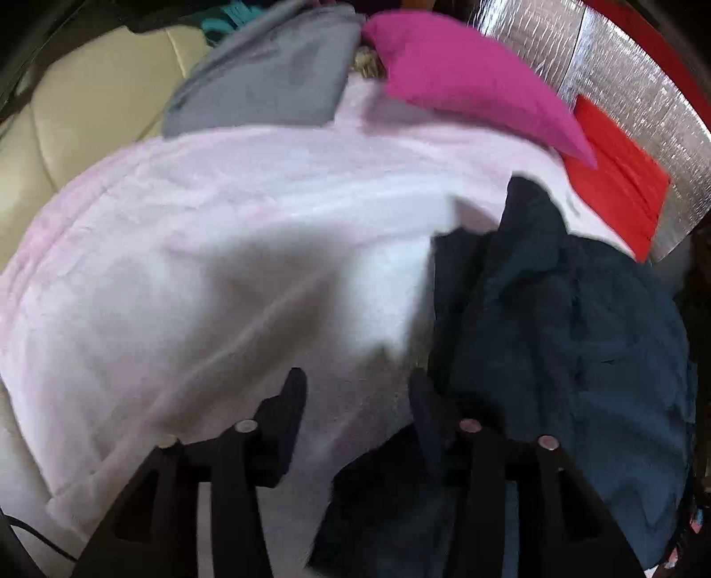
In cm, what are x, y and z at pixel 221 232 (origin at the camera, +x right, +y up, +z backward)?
(-10.4, 5.6, -19.1)

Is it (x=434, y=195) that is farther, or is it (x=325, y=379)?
(x=434, y=195)

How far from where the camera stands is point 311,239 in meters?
0.20

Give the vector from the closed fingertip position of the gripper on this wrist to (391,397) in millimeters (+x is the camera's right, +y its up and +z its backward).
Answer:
(22, -20, -22)

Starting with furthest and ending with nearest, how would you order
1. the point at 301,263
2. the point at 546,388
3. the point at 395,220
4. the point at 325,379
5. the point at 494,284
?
the point at 395,220 > the point at 301,263 > the point at 325,379 > the point at 494,284 > the point at 546,388

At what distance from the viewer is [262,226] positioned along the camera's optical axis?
0.655 feet

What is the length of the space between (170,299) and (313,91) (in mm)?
357

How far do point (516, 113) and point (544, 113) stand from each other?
54 mm

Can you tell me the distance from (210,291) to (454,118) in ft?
1.39

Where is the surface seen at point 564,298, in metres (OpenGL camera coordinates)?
(0.125, 0.003, -0.128)

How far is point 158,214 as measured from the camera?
7.66 inches

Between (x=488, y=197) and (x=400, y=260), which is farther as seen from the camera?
(x=488, y=197)

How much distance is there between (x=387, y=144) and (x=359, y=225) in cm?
20.0

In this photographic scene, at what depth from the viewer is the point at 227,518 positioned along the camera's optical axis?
4.1 cm

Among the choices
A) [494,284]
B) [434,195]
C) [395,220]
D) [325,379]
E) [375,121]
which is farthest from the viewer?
[375,121]

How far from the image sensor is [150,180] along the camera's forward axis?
8.66 inches

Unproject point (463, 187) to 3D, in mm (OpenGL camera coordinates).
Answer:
(131, 140, -290)

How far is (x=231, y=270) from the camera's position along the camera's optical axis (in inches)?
6.87

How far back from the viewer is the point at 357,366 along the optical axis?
0.16m

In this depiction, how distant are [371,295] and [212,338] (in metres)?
0.11

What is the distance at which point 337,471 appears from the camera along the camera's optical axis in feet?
0.42

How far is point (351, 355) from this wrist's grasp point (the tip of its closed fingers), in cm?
3.1

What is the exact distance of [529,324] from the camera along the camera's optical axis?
11.8 centimetres

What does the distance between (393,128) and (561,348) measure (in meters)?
0.39

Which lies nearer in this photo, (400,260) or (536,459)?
(536,459)

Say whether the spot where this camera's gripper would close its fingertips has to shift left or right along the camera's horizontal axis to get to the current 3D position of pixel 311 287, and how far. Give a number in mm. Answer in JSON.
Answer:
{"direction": "left", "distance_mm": 28}

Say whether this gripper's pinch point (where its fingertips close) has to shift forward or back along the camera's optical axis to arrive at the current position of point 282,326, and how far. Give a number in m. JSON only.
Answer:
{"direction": "forward", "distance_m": 0.031}
